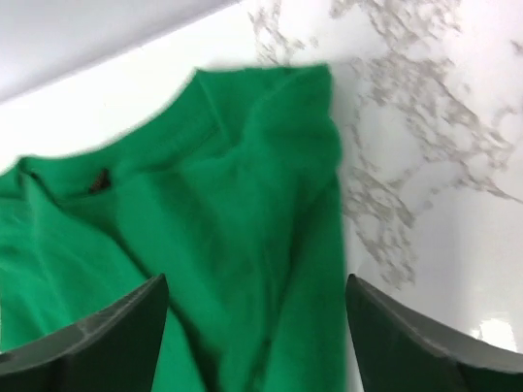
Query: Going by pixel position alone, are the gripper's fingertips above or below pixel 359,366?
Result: Above.
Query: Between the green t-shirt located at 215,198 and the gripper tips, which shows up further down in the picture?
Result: The gripper tips.
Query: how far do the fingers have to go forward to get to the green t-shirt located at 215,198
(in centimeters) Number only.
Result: 4
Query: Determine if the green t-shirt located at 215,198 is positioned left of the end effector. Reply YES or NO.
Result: YES.
